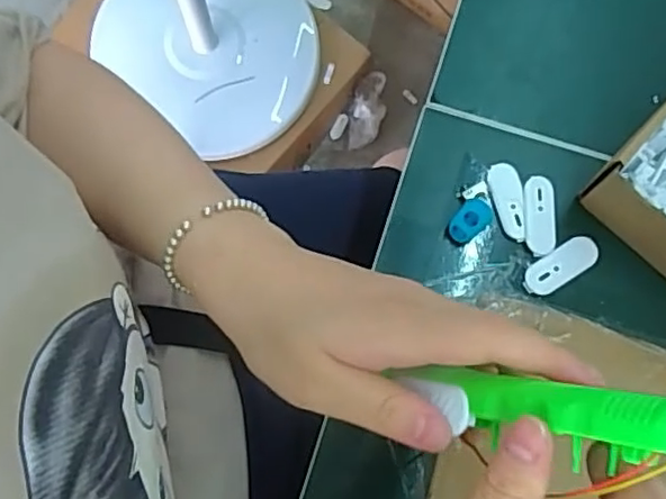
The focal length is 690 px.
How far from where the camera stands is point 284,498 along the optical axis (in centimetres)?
44.9

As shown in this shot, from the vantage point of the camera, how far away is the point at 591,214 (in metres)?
0.429

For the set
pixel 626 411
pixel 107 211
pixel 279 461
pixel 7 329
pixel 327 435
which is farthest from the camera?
pixel 279 461

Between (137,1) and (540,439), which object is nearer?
(540,439)

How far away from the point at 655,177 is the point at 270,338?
24.5cm

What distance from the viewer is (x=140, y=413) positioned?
0.299m

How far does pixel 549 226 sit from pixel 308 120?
78.7 centimetres

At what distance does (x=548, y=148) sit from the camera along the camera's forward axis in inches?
17.18

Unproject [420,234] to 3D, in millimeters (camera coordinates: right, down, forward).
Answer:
(55, -9, 431)

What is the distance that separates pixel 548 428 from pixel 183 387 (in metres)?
0.249

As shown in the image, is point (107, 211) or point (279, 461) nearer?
point (107, 211)

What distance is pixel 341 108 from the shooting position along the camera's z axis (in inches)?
46.65

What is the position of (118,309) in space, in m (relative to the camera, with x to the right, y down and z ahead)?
(-0.092, 0.026, 0.296)

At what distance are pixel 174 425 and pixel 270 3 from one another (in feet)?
2.890

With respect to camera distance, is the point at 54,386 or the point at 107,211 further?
the point at 107,211

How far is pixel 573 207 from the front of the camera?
43.5 centimetres

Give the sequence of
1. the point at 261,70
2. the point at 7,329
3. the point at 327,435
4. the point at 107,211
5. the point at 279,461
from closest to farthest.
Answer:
the point at 7,329 < the point at 107,211 < the point at 327,435 < the point at 279,461 < the point at 261,70

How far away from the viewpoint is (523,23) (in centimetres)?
45.8

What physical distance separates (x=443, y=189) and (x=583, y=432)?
0.767 ft

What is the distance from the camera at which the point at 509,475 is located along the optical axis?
225 millimetres

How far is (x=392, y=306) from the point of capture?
10.69 inches

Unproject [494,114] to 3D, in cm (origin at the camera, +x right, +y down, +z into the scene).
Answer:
(10.3, -8.7, 44.1)

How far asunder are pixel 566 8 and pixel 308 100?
0.719m
